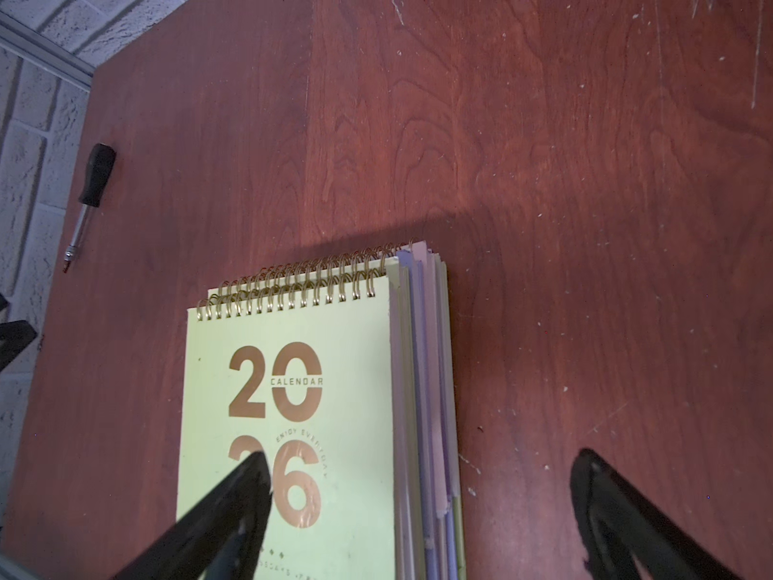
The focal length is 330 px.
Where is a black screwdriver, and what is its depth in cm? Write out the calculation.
Pixel: (102, 155)
Opposite edges: (66, 271), (106, 145)
Size in the image = sqrt((106 - 66)^2 + (271 - 145)^2) = 132 px
Actual size ≈ 17.5 cm
Distance from the camera = focal length * actual size / size in the image = 330 * 17.5 / 132 = 43.8 cm
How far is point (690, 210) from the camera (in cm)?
17.1
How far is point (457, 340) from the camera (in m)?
0.21
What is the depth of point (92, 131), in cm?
51.6
